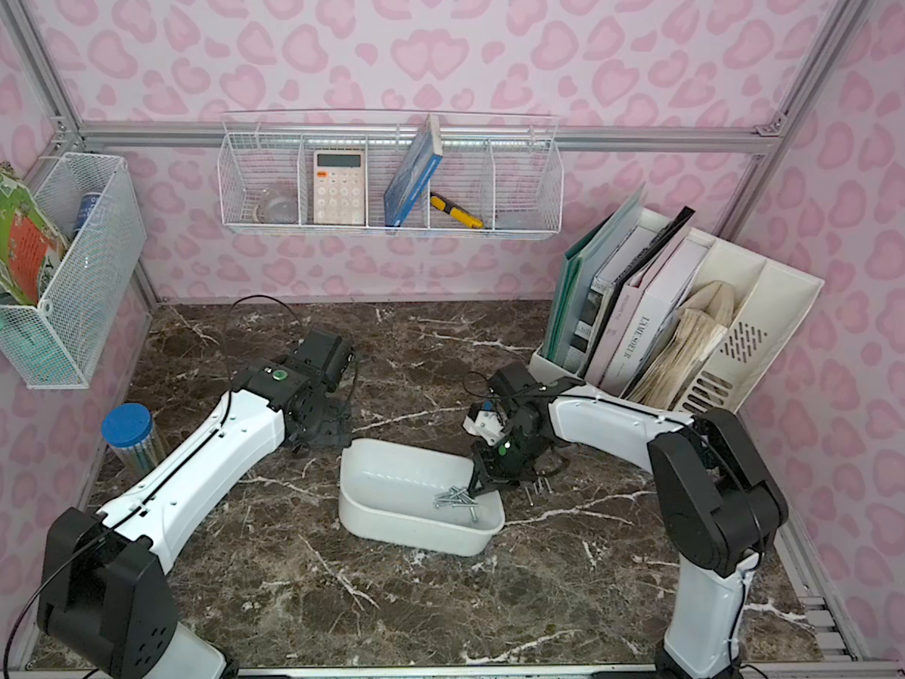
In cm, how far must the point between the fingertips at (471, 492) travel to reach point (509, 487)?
8.5
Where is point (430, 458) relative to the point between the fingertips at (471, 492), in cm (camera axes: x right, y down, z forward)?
-6.7, -5.7, -0.8
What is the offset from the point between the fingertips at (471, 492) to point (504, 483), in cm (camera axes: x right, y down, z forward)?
4.0, -3.3, -7.5
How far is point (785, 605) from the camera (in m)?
0.829
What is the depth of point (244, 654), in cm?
79.5
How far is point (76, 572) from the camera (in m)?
0.465
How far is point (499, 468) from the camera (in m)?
0.846
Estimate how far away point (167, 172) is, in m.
1.043
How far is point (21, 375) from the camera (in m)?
0.795
